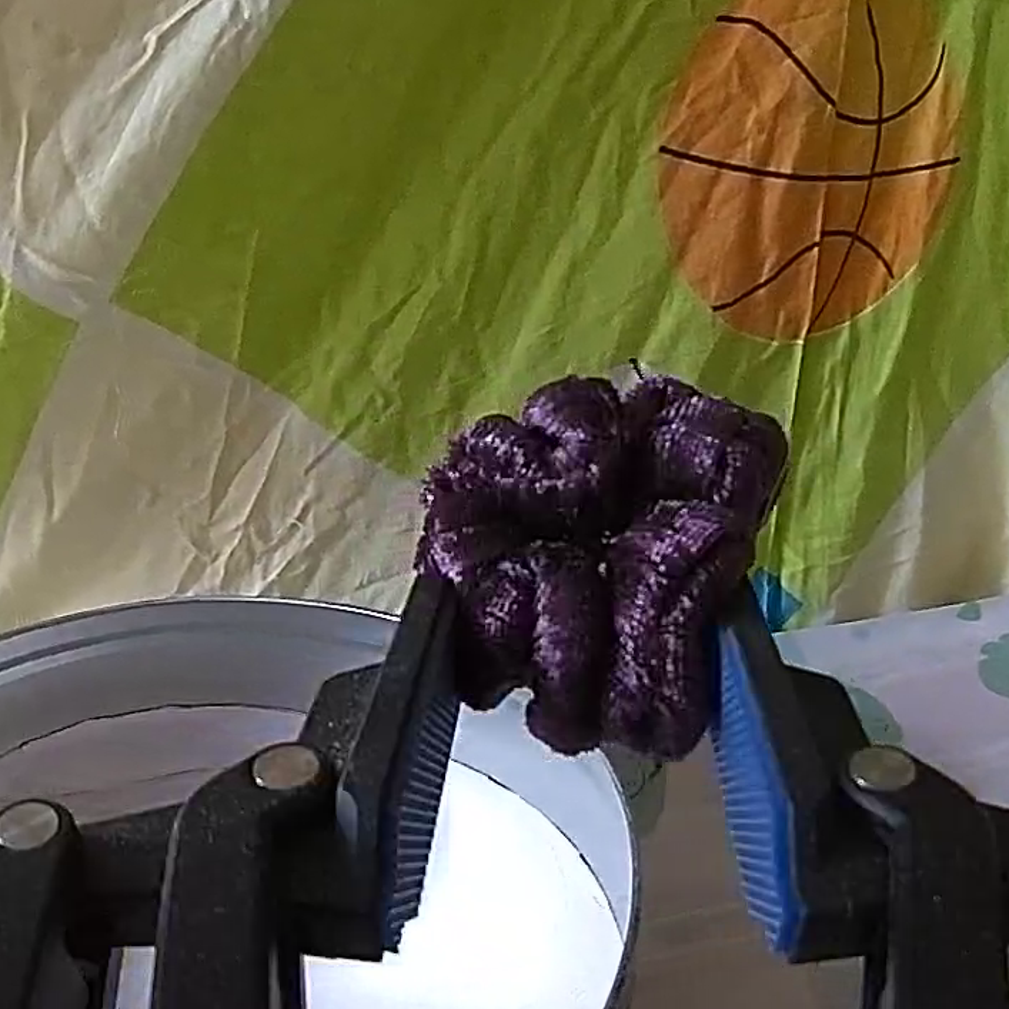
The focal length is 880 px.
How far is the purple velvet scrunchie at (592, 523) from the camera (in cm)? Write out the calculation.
True size ~ 4.4 cm
Edge pixels: (426, 509), (726, 597)
Size in the image = sqrt((726 - 426)**2 + (597 - 509)**2) = 313 px
Depth = focal length * true size / size in the image = 880 * 4.4 / 313 = 12.4 cm
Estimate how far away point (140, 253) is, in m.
0.309
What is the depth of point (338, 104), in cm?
31.1
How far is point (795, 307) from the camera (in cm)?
35.8
